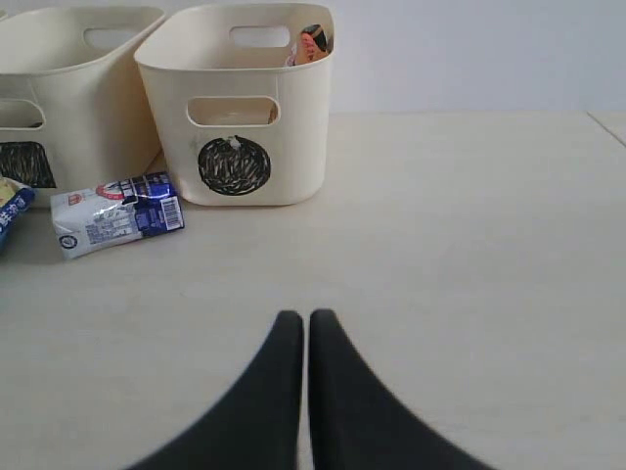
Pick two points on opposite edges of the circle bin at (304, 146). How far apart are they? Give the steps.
Physical span ~ 16.1 cm
Edge pixels: (150, 104), (329, 104)
Apparent span = 329 - 150 = 179 px
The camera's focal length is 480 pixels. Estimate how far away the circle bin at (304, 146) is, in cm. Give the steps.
Depth = focal length * physical span / apparent span = 480 * 16.1 / 179 = 43.2 cm
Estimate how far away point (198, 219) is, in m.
0.475
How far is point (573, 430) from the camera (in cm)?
28.5
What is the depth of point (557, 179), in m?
0.523
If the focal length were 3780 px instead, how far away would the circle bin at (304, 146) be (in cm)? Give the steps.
Depth = focal length * physical span / apparent span = 3780 * 16.1 / 179 = 340.0 cm
